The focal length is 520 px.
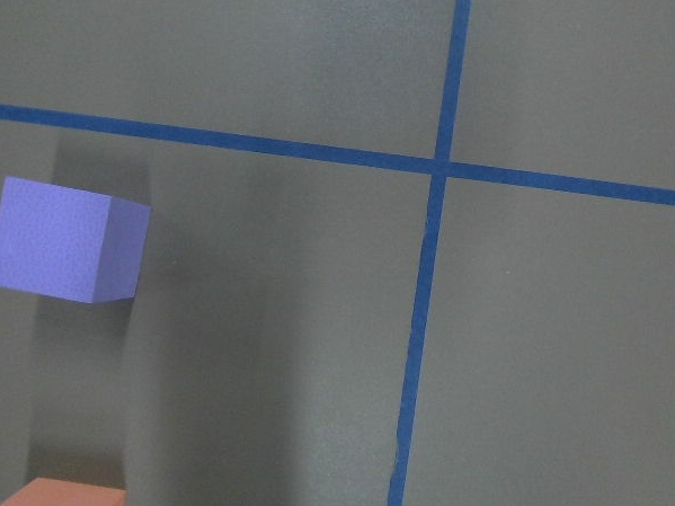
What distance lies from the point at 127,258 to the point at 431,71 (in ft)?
0.746

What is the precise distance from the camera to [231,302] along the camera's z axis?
1.122ft

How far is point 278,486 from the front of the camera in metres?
0.342

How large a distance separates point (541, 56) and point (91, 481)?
407 millimetres

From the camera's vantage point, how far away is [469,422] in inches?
13.42

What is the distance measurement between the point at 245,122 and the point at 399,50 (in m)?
0.112

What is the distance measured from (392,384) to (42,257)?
0.222 meters

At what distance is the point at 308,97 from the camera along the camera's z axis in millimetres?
342

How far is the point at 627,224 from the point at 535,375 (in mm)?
115

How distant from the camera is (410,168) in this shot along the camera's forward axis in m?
0.341

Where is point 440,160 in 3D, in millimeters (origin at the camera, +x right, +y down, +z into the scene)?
(67, -61, 341)

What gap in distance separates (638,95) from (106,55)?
13.78 inches

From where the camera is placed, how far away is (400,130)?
0.341m

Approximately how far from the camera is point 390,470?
1.120 ft

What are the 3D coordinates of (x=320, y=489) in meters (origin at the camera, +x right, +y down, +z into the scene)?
(-0.011, 0.156, 0.342)

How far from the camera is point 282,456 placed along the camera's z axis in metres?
0.342

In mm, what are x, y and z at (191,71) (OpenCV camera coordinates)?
(-96, -119, 342)

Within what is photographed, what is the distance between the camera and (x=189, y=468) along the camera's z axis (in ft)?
1.124
